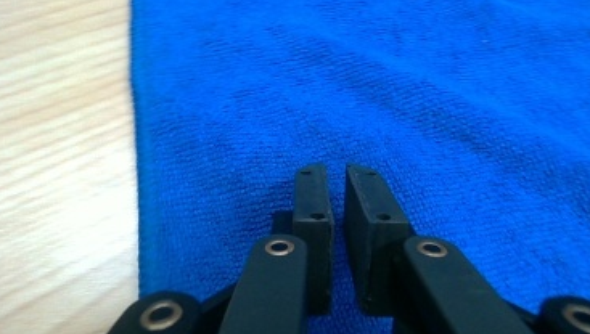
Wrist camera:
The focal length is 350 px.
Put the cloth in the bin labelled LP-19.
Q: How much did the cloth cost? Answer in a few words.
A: Can't tell from the photo.
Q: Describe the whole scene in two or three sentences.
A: A bright blue cloth with a textured surface lies on a light surface with a wood grain, which shows along the left side. The black fingers of a gripper reach in from the bottom of the view. Nothing is held between them.
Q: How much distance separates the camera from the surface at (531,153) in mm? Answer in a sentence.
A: Its depth is about 161 mm.
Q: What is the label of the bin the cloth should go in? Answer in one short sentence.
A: The cloth should go in the bin labelled LP-19.
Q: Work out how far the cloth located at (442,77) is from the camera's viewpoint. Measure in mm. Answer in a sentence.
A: I'd say 177 mm.
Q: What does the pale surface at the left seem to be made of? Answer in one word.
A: Wood
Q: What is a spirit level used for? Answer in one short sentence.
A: A spirit level is used to check whether a surface is level or upright.
